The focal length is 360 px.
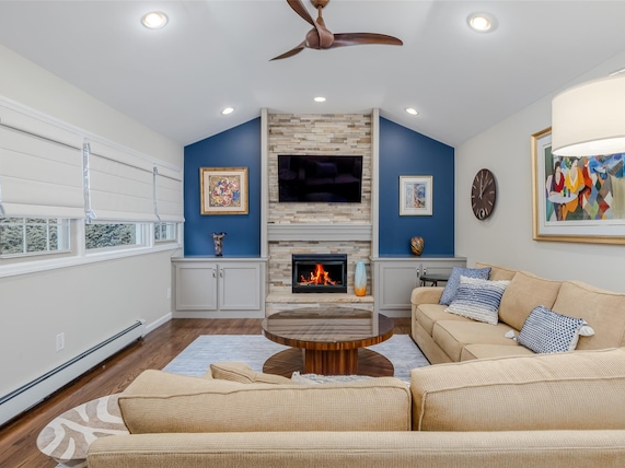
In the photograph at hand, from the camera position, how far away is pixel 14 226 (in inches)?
99.8

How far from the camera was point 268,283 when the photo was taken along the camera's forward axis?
5.18 metres

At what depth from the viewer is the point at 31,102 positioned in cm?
254

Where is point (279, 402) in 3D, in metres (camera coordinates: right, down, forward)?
(-0.08, 0.42, 0.90)

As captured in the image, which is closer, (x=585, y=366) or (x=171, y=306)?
(x=585, y=366)

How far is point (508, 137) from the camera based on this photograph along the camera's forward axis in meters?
3.67

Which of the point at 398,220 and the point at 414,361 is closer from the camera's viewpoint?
the point at 414,361

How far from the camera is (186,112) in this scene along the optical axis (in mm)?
4224

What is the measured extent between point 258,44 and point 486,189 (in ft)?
9.52

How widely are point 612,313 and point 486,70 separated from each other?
7.08ft

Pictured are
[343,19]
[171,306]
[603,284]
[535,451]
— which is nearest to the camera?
[535,451]

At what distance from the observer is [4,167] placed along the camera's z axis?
2.29m

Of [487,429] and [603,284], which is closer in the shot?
[487,429]

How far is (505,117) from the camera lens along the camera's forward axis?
12.2 feet

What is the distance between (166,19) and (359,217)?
11.0 feet

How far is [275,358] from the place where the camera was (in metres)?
2.85

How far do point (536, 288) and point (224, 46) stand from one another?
127 inches

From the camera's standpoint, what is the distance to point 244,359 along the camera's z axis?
336cm

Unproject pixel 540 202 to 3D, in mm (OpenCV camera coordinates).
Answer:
(2005, -274, 3104)

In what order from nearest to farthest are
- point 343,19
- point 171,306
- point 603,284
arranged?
1. point 603,284
2. point 343,19
3. point 171,306

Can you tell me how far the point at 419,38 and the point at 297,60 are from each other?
1.21 meters

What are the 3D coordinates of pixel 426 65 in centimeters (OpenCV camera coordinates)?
(106, -156, 331)

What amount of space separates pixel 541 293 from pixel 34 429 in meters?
3.43
